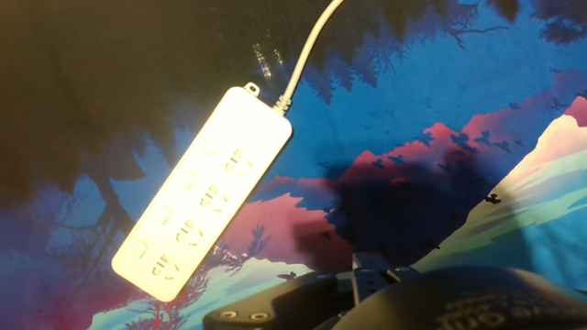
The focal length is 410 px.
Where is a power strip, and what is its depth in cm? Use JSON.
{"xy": [204, 191], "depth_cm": 40.9}
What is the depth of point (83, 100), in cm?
40.9
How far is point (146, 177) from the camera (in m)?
0.42
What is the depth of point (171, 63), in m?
0.41
